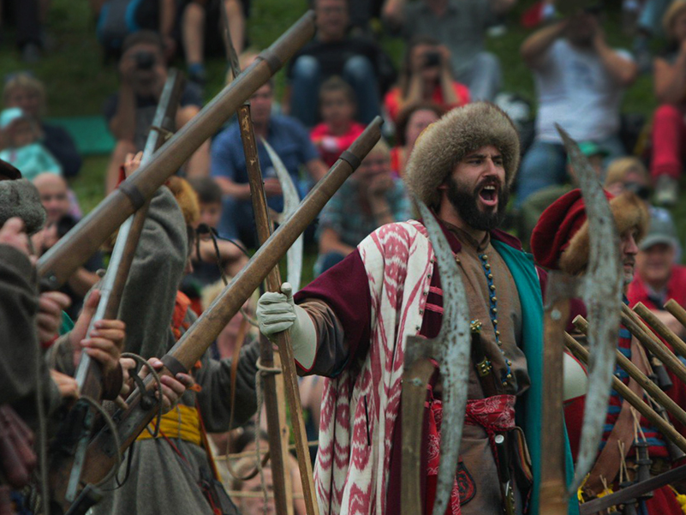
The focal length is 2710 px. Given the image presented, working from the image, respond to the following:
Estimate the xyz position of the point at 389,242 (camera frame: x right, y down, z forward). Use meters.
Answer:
(0.15, -0.05, 8.71)

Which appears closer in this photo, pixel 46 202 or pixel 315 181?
pixel 46 202

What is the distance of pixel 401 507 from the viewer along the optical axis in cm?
739

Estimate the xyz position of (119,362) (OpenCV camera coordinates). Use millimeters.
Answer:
(-596, 279, 7230)

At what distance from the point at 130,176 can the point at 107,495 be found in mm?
2133

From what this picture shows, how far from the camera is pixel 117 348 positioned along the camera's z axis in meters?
7.09

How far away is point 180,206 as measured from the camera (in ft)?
32.2

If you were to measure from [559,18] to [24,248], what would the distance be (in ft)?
49.9

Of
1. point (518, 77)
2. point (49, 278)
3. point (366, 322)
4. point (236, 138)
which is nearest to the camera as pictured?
point (49, 278)

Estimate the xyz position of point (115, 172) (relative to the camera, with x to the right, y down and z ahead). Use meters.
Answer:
(-1.48, -0.55, 17.59)

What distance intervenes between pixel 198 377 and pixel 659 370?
169cm

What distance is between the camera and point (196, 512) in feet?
29.6

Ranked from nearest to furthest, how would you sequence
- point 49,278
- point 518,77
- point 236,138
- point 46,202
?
point 49,278, point 46,202, point 236,138, point 518,77

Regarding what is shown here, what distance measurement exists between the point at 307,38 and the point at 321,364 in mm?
1394

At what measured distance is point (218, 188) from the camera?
14809mm

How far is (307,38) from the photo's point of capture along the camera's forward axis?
9.09 m

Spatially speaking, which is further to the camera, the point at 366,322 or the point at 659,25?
the point at 659,25

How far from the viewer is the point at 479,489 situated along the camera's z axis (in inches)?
327

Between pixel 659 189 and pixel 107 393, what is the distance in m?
13.9

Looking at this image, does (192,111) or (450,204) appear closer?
(450,204)

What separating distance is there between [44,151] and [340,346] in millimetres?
10515

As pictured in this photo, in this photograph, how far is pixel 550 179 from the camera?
18650 mm

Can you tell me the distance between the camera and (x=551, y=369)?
6.48 meters
